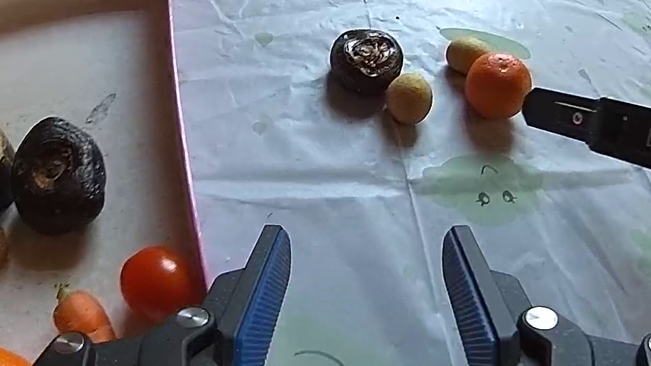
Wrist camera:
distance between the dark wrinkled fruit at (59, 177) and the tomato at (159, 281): 6 centimeters
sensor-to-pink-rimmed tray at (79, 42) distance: 22 centimeters
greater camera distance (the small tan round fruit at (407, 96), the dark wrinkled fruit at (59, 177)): the small tan round fruit
